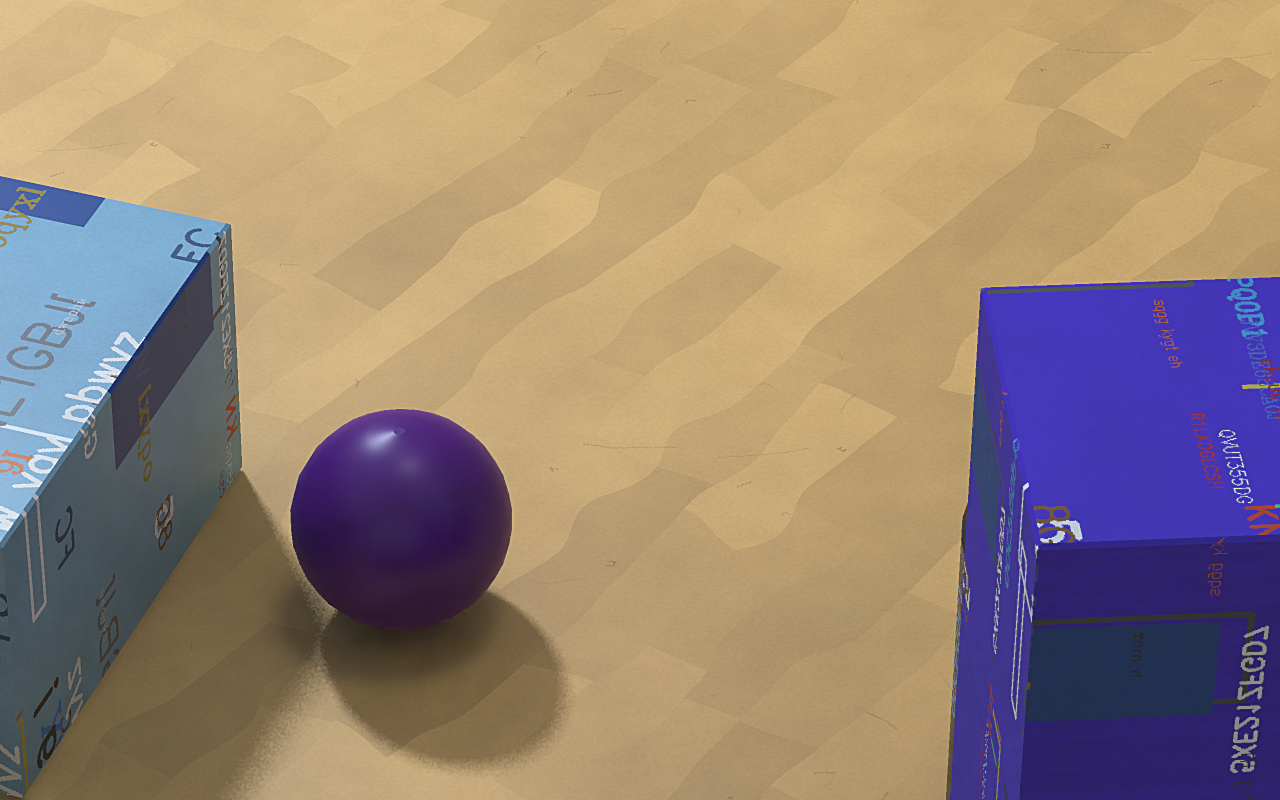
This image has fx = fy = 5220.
Query: What is the depth value of the ball @ (401, 519)?
Result: about 44.2 in
Query: What's the range from the camera to pixel (196, 362)?
Result: about 45.5 in
Query: Estimate the distance between the camera and pixel (598, 25).
Result: about 53.3 in
Query: How far away does pixel (495, 523) sit from the point where this was shot?
Result: about 44.7 in
